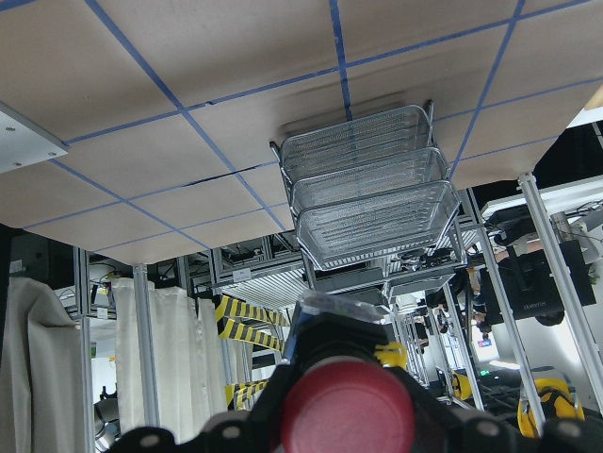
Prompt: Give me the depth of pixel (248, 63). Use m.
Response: around 0.57 meters

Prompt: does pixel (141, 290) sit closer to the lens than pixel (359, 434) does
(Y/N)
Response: N

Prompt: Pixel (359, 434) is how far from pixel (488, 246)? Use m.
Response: around 1.86 meters

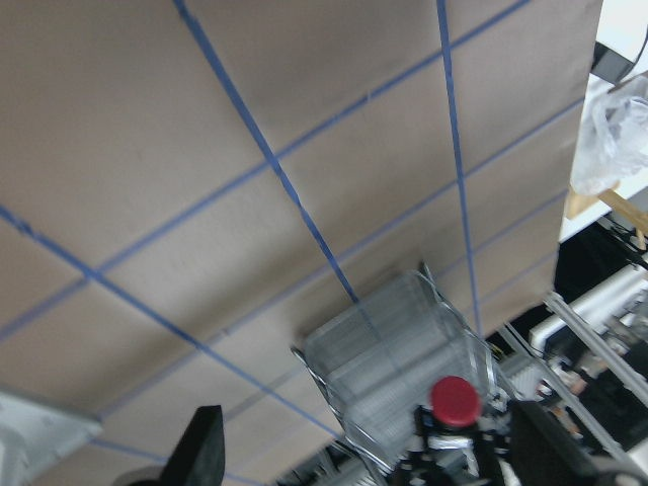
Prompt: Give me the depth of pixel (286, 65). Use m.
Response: around 0.46 meters

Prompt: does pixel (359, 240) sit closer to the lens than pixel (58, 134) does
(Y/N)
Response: N

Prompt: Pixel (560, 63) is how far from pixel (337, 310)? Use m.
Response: around 0.51 meters

